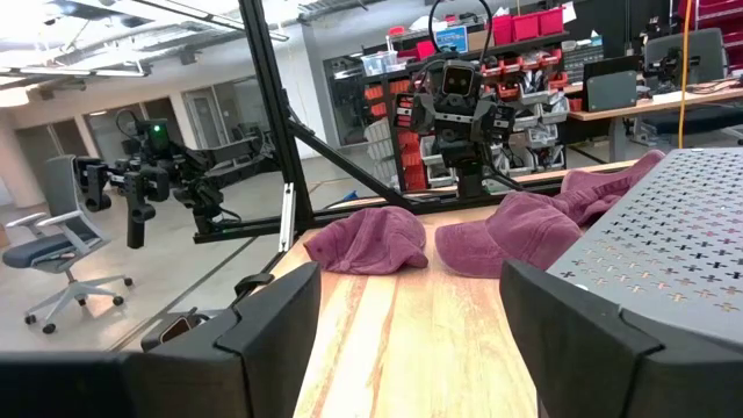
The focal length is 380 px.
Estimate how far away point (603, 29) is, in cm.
488.5
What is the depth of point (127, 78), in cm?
525.3
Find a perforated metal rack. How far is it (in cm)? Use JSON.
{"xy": [656, 259], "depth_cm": 20.5}
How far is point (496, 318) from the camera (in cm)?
40.6
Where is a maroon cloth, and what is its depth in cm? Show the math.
Position in the image: (373, 242)
Edge pixels: (306, 247), (425, 237)
Span in pixels = sqrt((425 - 306)^2 + (247 - 237)^2) = 119 px
Actual span ≈ 19.2 cm
Distance from the camera = focal length * actual span / span in pixels = 380 * 19.2 / 119 = 61.3 cm
